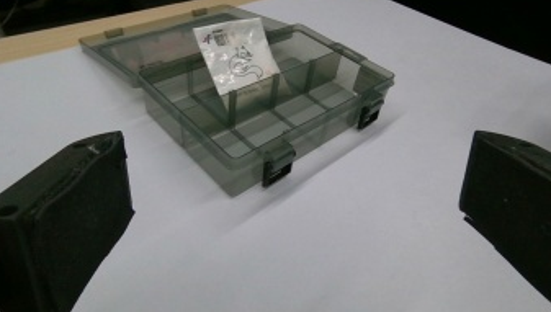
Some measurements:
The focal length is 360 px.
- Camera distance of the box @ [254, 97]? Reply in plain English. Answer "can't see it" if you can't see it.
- About 30.8 cm.
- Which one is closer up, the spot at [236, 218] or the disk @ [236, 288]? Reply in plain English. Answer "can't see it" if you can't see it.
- can't see it
